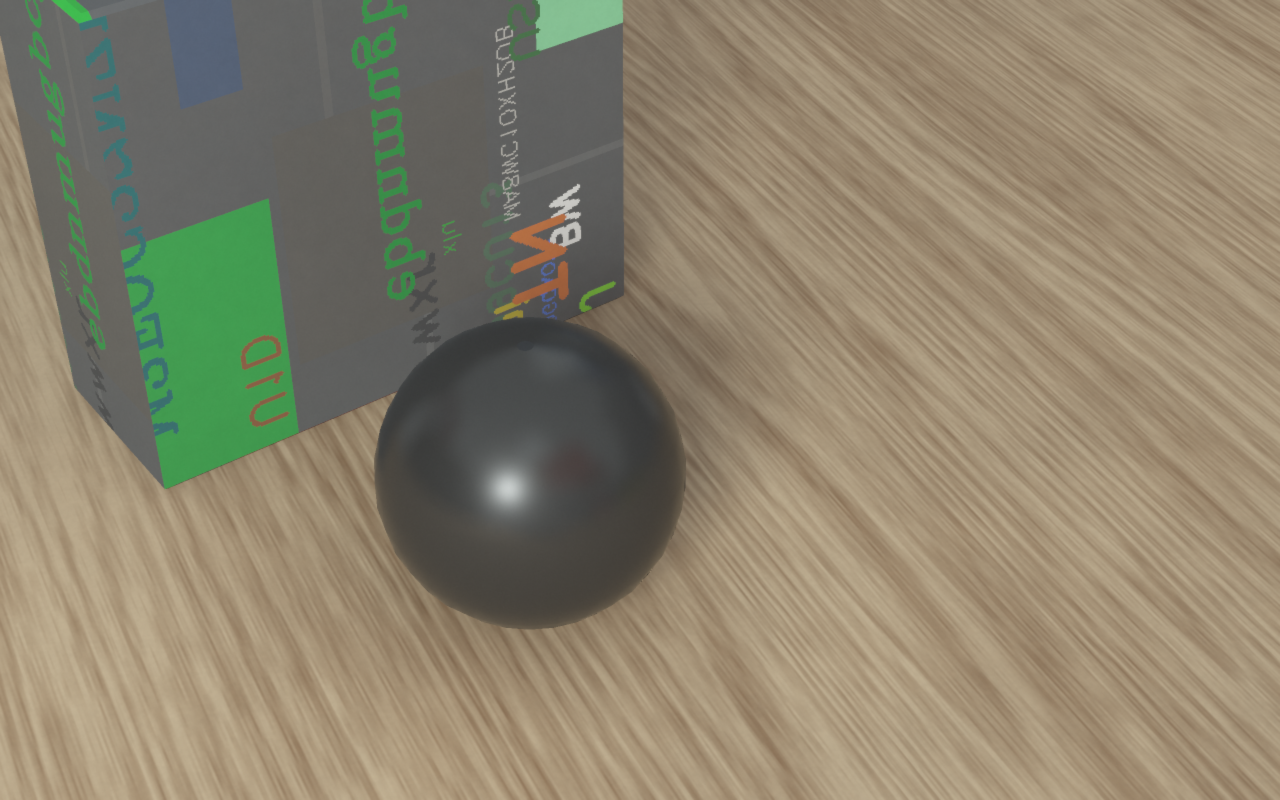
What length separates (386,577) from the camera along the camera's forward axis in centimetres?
27.2

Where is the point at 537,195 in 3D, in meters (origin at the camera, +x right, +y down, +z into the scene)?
(-0.015, -0.031, 0.301)

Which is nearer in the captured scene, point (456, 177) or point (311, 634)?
point (311, 634)

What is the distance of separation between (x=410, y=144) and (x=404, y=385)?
4.5 cm

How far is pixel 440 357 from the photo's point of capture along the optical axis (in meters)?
0.250

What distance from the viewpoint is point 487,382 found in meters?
0.242

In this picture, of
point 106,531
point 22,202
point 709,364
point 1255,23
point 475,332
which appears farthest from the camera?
point 1255,23

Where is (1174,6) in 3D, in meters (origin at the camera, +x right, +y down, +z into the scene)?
(0.108, -0.080, 0.408)

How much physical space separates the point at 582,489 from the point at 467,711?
0.034 meters

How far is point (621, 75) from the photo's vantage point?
0.300 metres

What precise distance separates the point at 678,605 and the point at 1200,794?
0.070 metres

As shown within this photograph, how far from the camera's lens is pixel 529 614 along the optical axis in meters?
0.248

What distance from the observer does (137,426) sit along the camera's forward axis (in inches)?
11.20

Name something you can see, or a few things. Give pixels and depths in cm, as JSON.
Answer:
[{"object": "ball", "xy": [530, 473], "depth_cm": 23.8}]

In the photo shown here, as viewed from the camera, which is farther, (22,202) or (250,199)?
(22,202)

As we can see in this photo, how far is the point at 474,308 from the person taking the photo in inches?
12.00

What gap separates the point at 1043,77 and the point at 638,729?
0.186 metres

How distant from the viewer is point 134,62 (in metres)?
0.248
